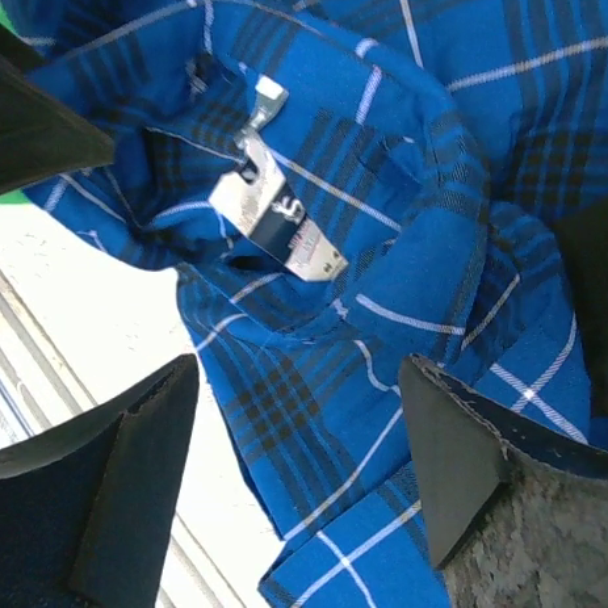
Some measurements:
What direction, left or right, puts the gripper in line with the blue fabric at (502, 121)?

right

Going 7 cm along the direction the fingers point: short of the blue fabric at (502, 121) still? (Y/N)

Y

